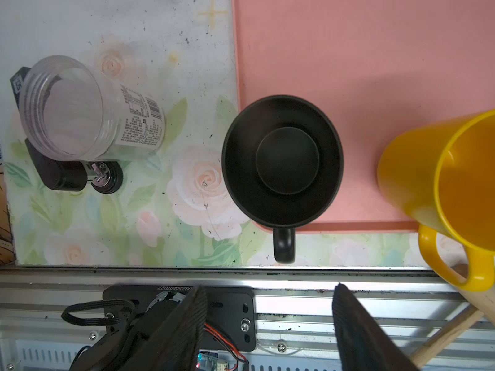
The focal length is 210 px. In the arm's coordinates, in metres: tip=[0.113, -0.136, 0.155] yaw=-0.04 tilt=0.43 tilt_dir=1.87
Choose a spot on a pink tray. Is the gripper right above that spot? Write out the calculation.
Pink tray: pixel (414, 58)
Spot straight below the gripper: (284, 243)
Error right in the picture ≈ 0.124 m
Error up in the picture ≈ 0.157 m
Picture right, in the arm's axes = (cos(yaw), sin(yaw)) = (cos(-0.04), sin(-0.04)) = (0.999, -0.040)
Picture up, in the arm's axes = (-sin(yaw), cos(yaw)) = (0.040, 0.999)
Move = error right × picture right + error up × picture up = 0.124 × (0.999, -0.040) + 0.157 × (0.040, 0.999) = (0.130, 0.152) m
Target = tip + move = (0.113, -0.136) + (0.130, 0.152) = (0.243, 0.016) m
Length of the move = √(0.130² + 0.152²) = 0.200 m
Lined up (within 0.02 m)? 0.200 ≥ 0.02, so no
